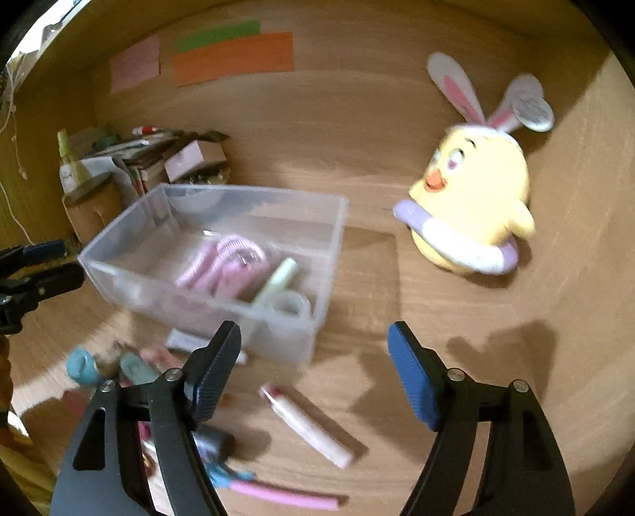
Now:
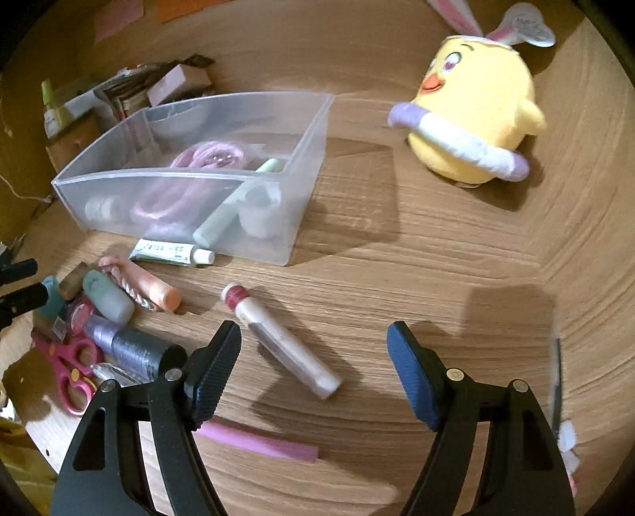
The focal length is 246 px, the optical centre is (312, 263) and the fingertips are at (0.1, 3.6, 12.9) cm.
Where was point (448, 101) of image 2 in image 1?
[449, 205]
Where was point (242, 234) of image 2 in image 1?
[271, 339]
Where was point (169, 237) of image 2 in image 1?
[202, 331]
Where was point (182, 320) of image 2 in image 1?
[225, 410]
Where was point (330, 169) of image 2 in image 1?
[341, 265]
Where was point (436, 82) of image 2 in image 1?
[439, 181]
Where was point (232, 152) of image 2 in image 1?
[255, 251]
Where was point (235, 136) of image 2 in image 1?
[250, 219]
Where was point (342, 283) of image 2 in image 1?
[355, 379]
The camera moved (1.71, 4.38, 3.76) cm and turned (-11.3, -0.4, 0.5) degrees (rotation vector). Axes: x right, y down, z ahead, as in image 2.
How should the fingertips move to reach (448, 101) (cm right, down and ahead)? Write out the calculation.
Same point in image 1: (449, 205)
Lens distortion: too large to triangulate
Depth ~ 15.7 cm
Right of the camera ~ 12.0 cm
Down from the camera ~ -14.3 cm
Offset = (right, down, depth) - fingertips = (12.0, -14.3, 15.7) - (0.1, 3.6, 12.9) = (11.9, -17.9, 2.8) cm
Is that point where the fingertips would close? no
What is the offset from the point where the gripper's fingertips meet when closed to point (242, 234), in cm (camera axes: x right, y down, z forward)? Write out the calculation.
Same point in image 1: (271, 339)
Lens distortion: too large to triangulate
Depth ~ 14.5 cm
Right of the camera ~ -4.3 cm
Down from the camera ~ -1.8 cm
Offset = (right, down, depth) - fingertips = (-4.3, -1.8, 14.5) - (0.1, 3.6, 12.9) = (-4.4, -5.4, 1.6) cm
Is that point where the fingertips would close? no
